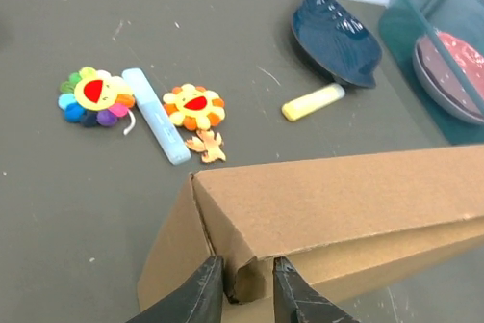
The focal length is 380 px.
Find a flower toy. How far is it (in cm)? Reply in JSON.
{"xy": [94, 98], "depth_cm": 36.5}
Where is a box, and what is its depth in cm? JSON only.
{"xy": [359, 222], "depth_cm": 16.6}
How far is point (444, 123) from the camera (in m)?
0.598
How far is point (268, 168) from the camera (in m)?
0.175
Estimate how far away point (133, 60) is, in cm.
43.0
